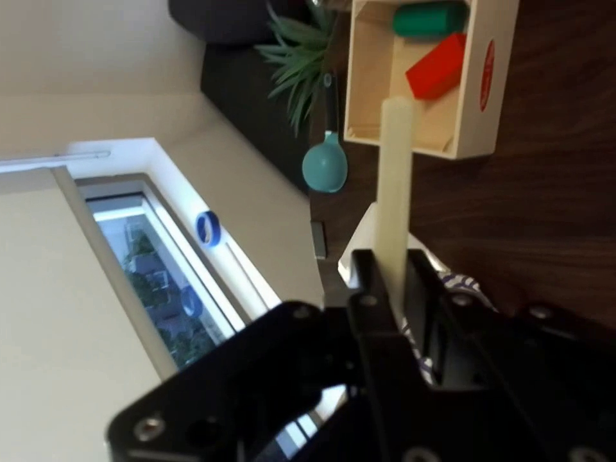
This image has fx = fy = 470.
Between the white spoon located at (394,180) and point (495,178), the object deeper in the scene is point (495,178).
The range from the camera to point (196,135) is 1.5 m.
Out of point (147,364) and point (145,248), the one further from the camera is point (145,248).
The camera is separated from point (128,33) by 1.5 m.
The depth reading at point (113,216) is 1.5 m.
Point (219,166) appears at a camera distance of 1.4 m.
